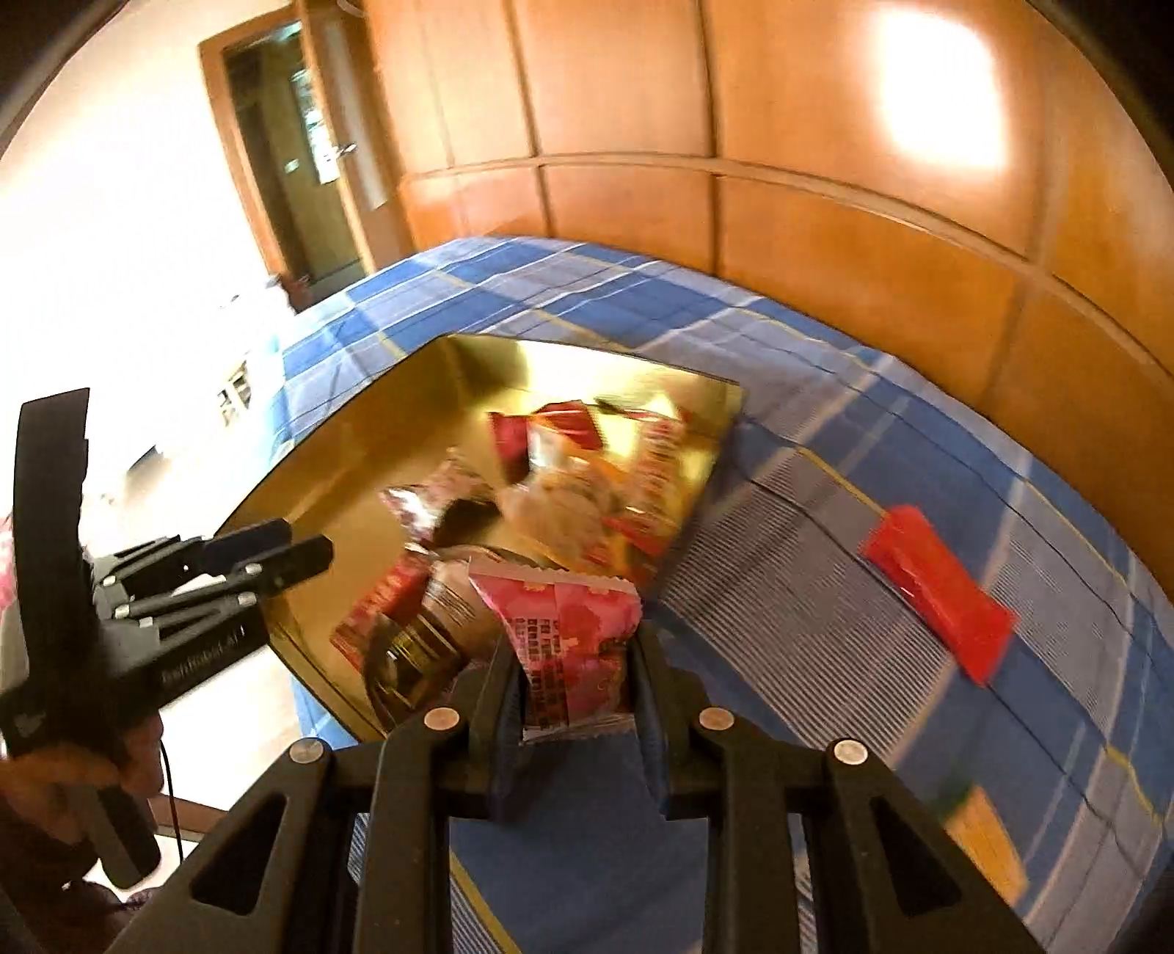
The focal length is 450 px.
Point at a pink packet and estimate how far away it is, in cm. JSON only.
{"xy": [566, 624], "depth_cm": 10.0}
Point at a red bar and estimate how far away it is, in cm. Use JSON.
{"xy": [940, 595], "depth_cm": 19.4}
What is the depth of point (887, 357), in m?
0.360
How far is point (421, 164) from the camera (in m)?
0.944
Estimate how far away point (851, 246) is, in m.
0.354
